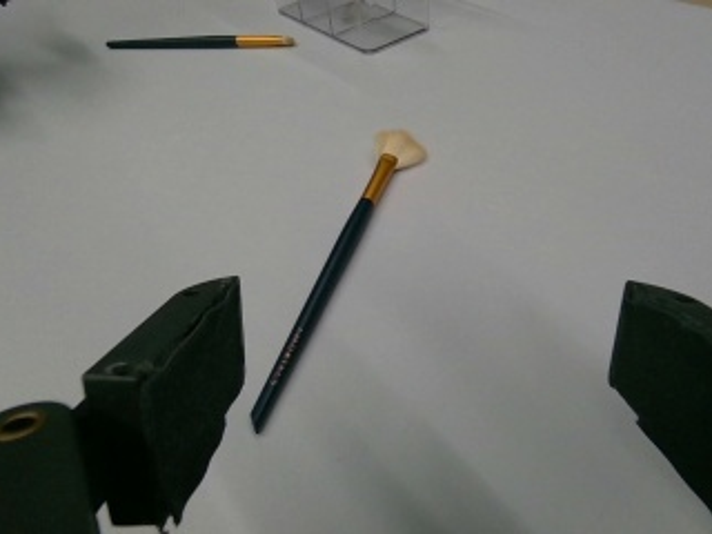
Question: camera to point (194, 443) distance pls
[inches]
Answer: 3.0 inches

Question: does point (245, 457) sit closer to the lens than point (488, 136) does
Yes or no?
Answer: Yes

Question: How far into the scene is point (557, 325), counting from the camera? [inches]
Answer: 6.5 inches

Question: Which would the camera see as farther away: point (243, 159) or point (439, 259)?
Answer: Point (243, 159)

Question: From where this photo was taken, how far away is point (94, 125)? [inches]
Answer: 12.0 inches

Question: What distance separates point (243, 159) from point (94, 125)? [inches]
Answer: 4.5 inches

